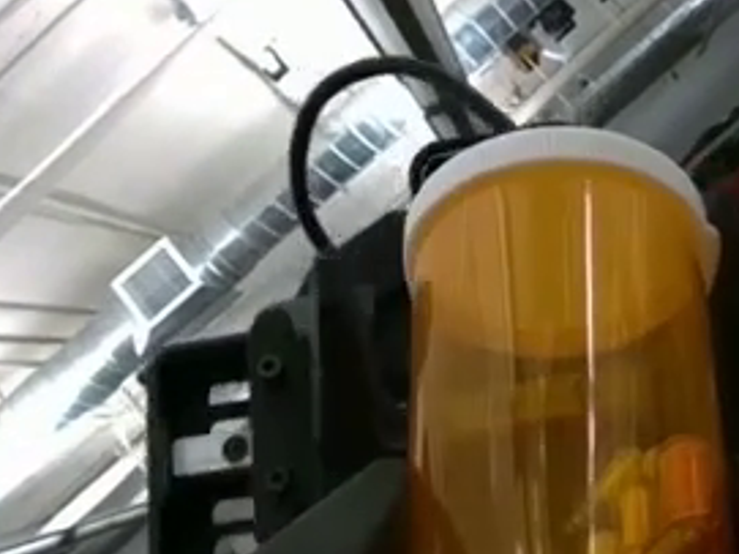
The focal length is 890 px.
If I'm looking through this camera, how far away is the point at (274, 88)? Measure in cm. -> 400.6 centimeters
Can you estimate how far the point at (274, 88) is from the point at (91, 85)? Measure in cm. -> 91.9 centimeters
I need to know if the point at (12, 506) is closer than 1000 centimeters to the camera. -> yes
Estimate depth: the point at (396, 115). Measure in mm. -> 4417 millimeters
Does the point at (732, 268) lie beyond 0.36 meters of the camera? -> no
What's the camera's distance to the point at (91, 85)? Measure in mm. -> 3298 millimeters
